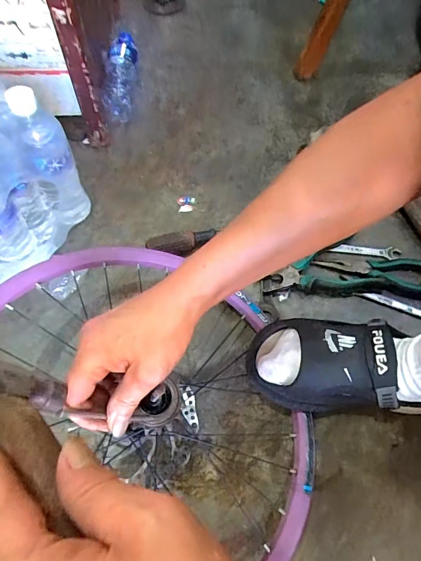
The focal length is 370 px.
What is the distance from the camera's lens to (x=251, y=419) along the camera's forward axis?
0.481 m

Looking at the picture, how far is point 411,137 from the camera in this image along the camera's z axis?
260 mm

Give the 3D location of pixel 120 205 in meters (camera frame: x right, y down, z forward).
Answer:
(-0.155, -0.128, 0.632)

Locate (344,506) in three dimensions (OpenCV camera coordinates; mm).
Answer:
(159, 267, 437)

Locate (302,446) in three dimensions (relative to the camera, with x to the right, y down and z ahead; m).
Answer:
(0.110, 0.197, 0.440)

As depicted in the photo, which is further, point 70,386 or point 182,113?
point 182,113

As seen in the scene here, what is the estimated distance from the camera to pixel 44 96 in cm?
64.6

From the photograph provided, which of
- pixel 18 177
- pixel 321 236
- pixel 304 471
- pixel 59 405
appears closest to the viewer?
pixel 59 405

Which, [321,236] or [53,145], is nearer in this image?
[321,236]

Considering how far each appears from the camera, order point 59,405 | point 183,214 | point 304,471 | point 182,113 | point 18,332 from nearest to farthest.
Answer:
point 59,405 < point 304,471 < point 18,332 < point 183,214 < point 182,113

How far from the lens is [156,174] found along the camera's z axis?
2.159 ft

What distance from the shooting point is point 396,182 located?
0.275m

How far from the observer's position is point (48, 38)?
562 mm

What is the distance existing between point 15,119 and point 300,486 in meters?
0.535

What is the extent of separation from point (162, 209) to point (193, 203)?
0.054 meters

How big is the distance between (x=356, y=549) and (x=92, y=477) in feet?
1.320

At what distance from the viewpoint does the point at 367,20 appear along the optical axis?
0.858m

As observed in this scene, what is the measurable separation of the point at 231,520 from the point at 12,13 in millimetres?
734

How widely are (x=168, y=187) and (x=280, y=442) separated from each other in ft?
1.453

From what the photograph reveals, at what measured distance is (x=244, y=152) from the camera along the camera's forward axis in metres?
0.697

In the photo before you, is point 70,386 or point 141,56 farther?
point 141,56

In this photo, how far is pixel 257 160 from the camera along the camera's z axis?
2.236ft

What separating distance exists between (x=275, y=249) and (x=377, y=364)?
213mm
